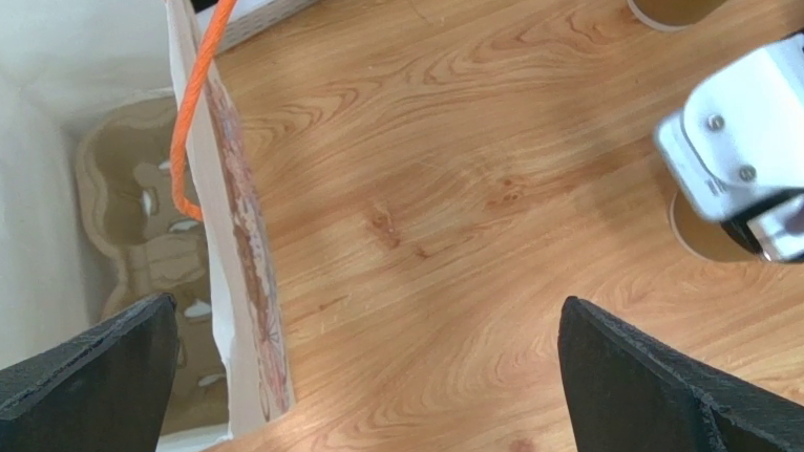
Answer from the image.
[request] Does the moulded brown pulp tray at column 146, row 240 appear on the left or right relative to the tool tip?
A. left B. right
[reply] A.
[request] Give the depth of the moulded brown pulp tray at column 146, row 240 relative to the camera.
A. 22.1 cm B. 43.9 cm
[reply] B.
